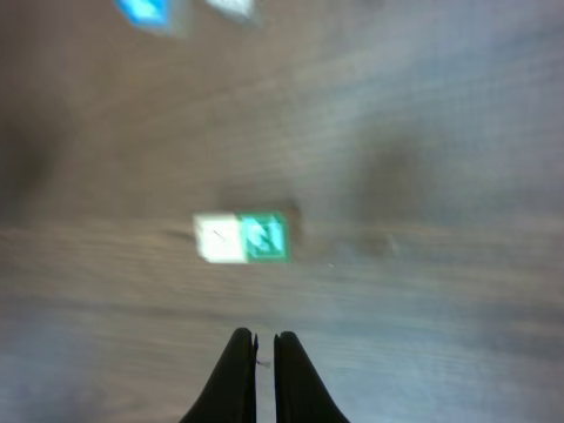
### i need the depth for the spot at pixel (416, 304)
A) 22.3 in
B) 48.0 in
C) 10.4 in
C

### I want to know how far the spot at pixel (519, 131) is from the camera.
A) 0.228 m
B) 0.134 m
A

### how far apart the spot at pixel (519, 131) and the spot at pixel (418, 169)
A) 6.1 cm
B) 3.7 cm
A

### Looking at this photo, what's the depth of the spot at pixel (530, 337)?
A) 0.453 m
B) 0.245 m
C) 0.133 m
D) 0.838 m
B

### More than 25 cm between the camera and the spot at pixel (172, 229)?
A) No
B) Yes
B

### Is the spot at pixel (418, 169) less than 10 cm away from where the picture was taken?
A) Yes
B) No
B

